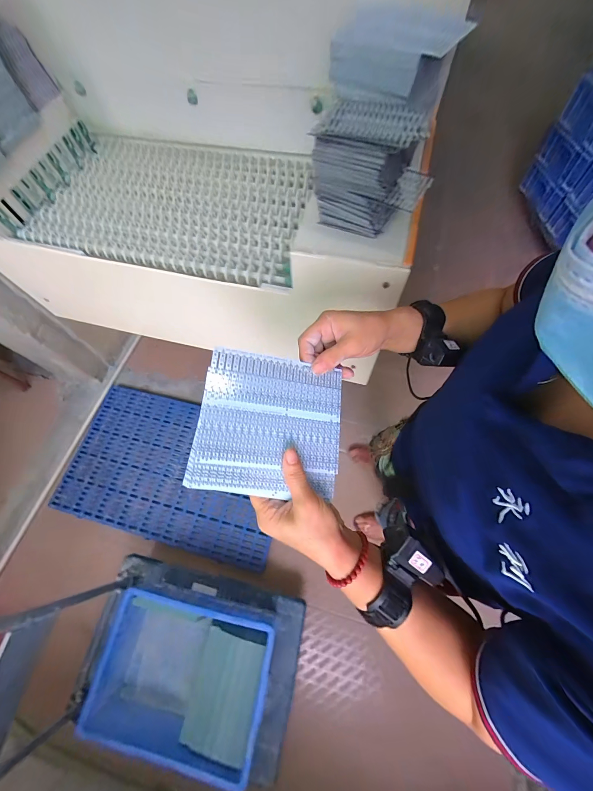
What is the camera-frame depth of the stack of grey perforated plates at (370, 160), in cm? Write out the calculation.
Edge pixels: (370, 99), (370, 238)
Actual size across the line of sight: about 20.9 cm
Apparent size = 238 - 99 = 139 px
Focal length: about 300 px
Depth = focal length * actual size / apparent size = 300 * 20.9 / 139 = 45.1 cm
